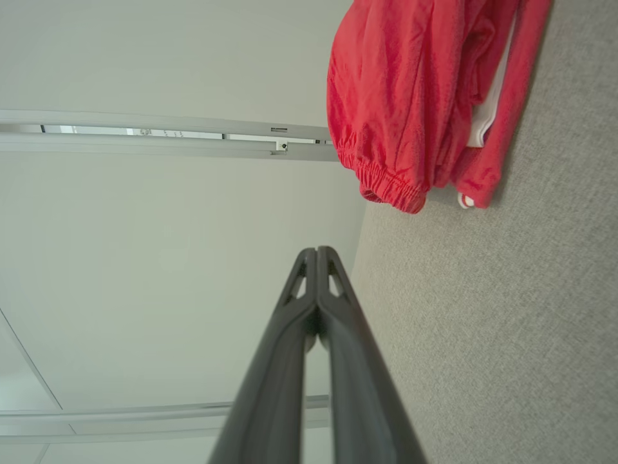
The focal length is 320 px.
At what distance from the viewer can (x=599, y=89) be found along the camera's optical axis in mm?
138

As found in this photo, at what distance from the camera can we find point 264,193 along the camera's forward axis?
2.478 ft

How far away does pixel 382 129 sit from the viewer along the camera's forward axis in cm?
19.8

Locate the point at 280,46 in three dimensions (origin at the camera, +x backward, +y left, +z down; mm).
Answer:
(-596, 52, -349)

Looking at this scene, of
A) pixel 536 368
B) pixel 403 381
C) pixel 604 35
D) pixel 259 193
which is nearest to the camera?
pixel 604 35

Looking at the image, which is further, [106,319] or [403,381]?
[106,319]

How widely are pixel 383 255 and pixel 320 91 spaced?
42.5cm

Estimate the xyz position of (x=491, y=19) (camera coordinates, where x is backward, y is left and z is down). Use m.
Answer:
(-0.174, -0.102, -0.118)

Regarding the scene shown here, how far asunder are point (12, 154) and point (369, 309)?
758 mm

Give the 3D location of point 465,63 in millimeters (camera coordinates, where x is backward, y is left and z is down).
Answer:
(-181, -90, -97)

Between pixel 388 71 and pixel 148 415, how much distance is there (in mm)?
1348

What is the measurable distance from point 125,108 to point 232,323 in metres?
0.644

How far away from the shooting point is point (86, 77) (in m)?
0.574

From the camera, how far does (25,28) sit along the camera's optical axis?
51.8cm

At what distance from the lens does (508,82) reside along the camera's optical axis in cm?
17.7

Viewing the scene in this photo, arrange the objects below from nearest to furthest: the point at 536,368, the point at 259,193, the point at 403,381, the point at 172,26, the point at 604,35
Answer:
1. the point at 604,35
2. the point at 536,368
3. the point at 403,381
4. the point at 172,26
5. the point at 259,193

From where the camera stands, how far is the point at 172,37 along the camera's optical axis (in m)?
0.564

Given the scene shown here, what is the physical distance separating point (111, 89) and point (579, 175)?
0.713m

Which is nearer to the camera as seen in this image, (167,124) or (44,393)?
(167,124)

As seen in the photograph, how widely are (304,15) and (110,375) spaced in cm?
116.1

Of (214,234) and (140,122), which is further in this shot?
(214,234)

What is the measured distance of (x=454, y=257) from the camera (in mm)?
236

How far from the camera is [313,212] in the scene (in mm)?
799
